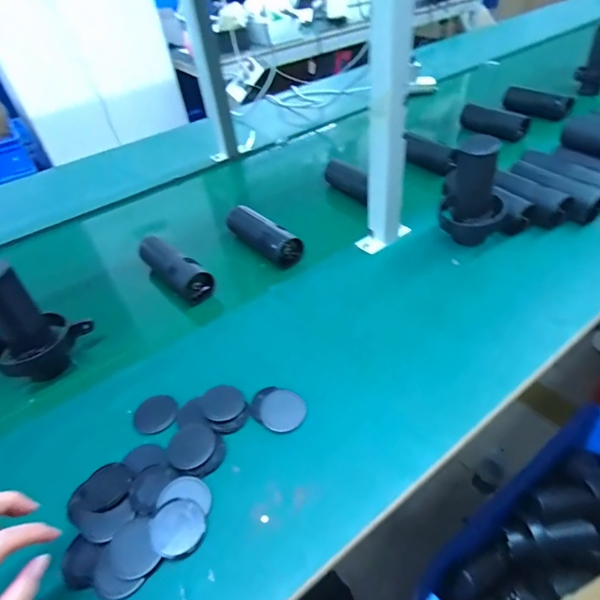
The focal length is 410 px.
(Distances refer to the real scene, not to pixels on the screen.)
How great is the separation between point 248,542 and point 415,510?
2.624ft

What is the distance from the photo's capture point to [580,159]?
2.524ft

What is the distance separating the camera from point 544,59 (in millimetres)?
1655

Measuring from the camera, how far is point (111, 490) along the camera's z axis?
1.361 ft

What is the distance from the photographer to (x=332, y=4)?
2.415m

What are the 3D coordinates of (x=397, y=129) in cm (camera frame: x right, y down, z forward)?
(13.9, -24.2, 58.0)

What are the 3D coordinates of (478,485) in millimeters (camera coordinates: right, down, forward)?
(448, 466, 1026)

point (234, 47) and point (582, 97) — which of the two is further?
point (234, 47)

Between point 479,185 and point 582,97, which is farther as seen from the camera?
point 582,97

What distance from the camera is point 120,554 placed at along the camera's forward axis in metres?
0.372

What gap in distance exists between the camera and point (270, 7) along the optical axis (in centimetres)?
212.1

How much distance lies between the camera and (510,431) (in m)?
1.220

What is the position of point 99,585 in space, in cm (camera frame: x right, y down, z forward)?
(-17.4, 24.9, 35.6)

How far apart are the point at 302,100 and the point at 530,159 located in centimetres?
84.6

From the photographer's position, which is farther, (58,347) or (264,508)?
(58,347)

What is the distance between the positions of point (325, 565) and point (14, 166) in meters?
2.026

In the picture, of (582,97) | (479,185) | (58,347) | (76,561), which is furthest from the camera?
(582,97)

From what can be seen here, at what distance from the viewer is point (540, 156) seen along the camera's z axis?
79.2cm

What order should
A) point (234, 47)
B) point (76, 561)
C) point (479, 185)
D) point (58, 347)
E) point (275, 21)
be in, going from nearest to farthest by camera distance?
1. point (76, 561)
2. point (58, 347)
3. point (479, 185)
4. point (234, 47)
5. point (275, 21)

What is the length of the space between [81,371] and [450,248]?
1.958 feet

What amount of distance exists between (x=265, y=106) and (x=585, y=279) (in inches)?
44.41

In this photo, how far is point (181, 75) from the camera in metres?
2.100

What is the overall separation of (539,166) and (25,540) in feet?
2.962
